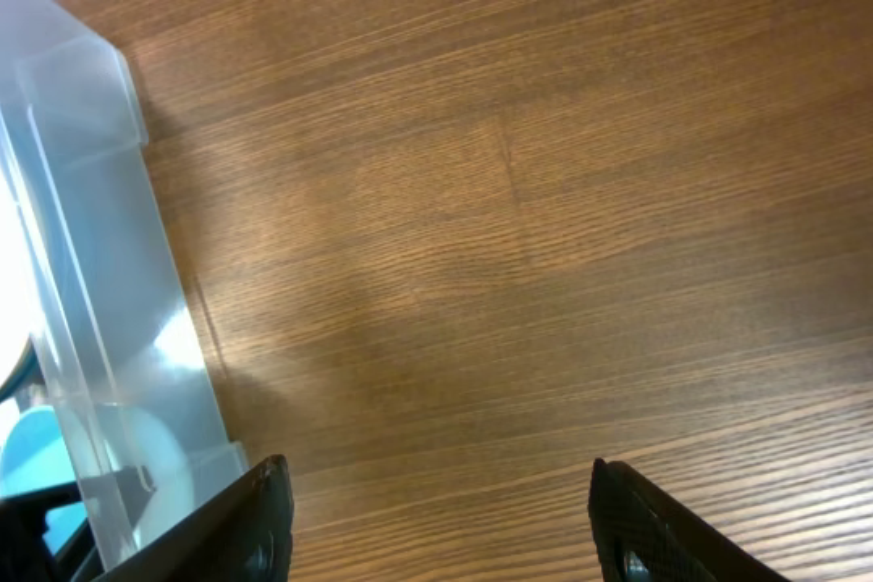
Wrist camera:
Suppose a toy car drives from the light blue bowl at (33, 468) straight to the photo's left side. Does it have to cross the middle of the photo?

no

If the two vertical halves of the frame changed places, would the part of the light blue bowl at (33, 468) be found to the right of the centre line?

yes

